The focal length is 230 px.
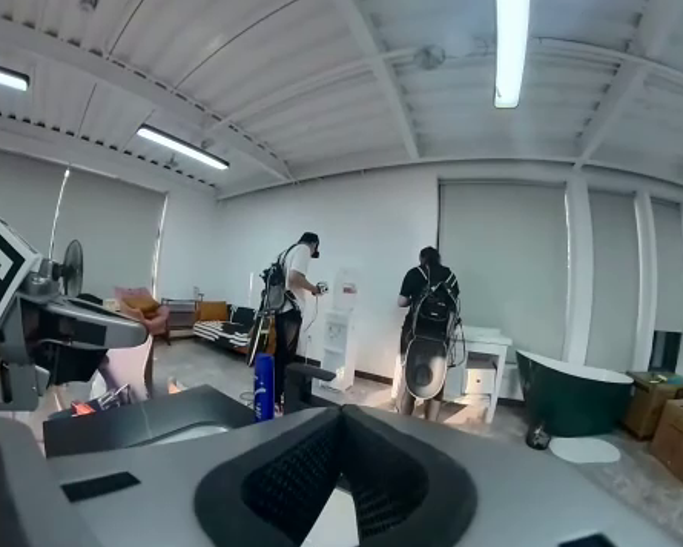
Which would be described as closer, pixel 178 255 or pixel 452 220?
pixel 452 220

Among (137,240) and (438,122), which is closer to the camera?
(438,122)

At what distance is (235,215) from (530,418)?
199.96 inches

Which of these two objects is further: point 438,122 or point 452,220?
point 452,220

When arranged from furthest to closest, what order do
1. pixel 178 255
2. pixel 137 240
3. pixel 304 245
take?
pixel 178 255
pixel 137 240
pixel 304 245

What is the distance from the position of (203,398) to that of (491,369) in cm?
212.4

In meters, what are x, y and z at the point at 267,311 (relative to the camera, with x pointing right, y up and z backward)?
(-0.595, -0.299, -1.807)

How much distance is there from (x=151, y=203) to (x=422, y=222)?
429.4 centimetres

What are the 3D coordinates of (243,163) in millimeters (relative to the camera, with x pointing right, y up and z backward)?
(-1512, 1713, -3298)

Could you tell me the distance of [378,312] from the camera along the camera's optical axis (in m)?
2.764

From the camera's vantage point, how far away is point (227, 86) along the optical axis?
176.1 centimetres

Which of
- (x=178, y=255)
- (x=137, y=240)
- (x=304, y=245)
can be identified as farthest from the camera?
(x=178, y=255)

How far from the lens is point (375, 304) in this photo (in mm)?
2792

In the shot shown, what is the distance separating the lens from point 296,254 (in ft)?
6.114

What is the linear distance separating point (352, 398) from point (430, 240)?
195.1cm

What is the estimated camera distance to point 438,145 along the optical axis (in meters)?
2.437

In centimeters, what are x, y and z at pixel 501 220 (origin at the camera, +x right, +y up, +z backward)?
(181.6, 63.0, -232.7)

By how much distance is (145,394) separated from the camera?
77.5 centimetres

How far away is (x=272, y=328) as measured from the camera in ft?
5.924

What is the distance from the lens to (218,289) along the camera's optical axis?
4.088 m

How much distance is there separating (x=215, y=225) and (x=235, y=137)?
89.43 inches

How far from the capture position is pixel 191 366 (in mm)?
2445

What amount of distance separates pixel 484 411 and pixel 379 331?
145.3cm
